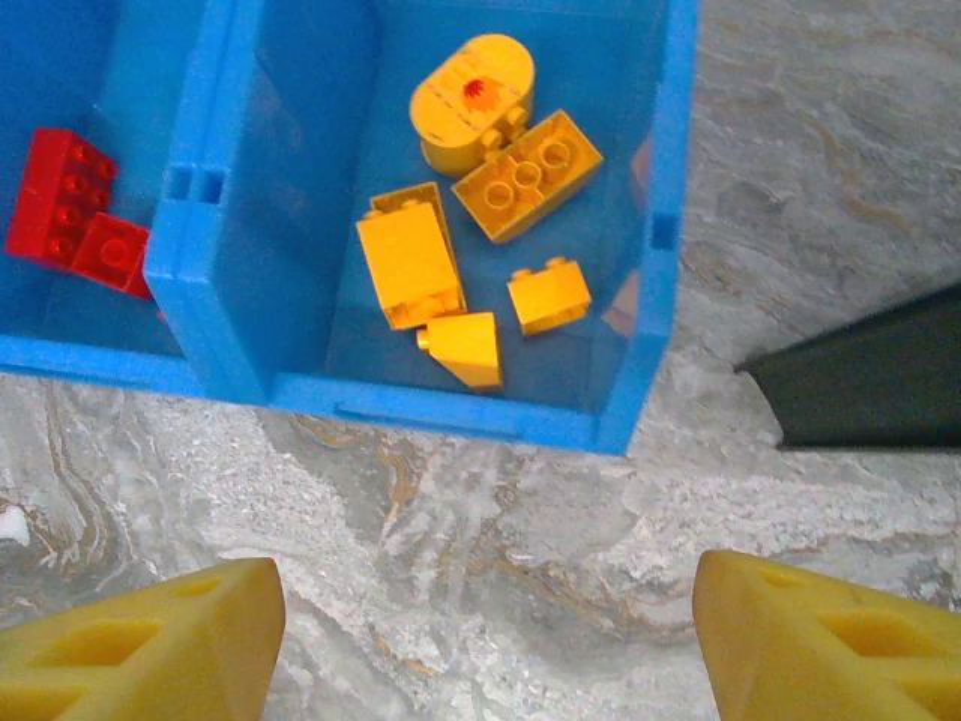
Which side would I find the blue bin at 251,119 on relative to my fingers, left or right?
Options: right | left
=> left
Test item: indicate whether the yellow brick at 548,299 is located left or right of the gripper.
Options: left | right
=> right
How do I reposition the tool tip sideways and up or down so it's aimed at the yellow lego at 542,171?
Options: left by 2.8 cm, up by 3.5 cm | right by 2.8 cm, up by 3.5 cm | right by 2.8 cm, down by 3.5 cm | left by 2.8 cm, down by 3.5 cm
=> right by 2.8 cm, up by 3.5 cm
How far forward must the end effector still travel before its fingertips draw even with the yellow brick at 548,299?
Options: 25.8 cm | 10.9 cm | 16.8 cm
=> 16.8 cm
